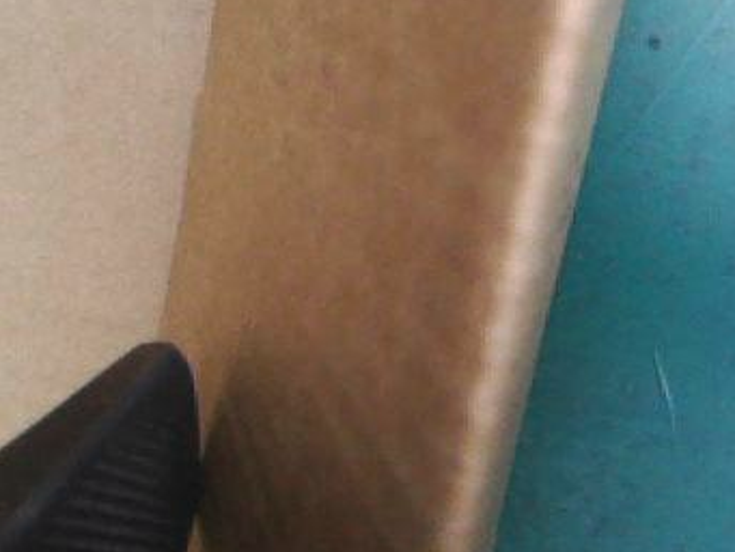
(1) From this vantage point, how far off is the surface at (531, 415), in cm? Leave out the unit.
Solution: 18.2
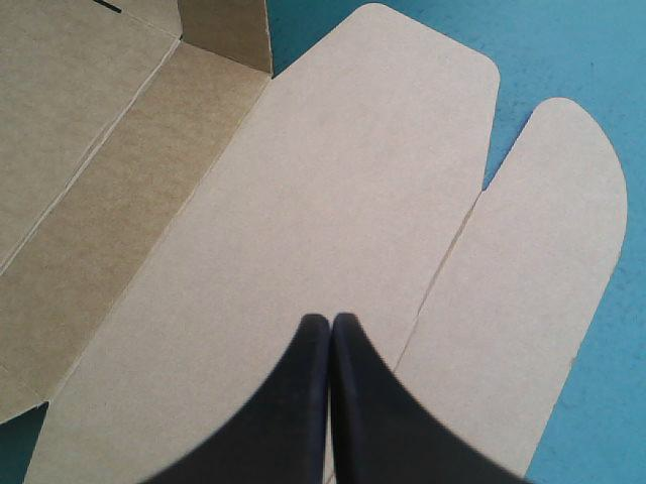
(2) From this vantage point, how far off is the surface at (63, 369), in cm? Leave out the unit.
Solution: 33.6
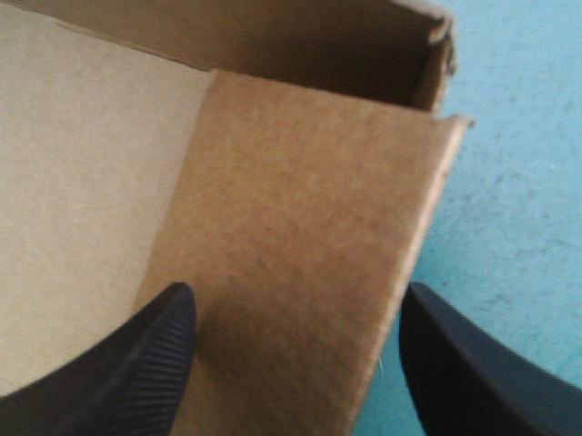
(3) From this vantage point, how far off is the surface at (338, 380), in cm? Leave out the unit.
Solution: 9.3
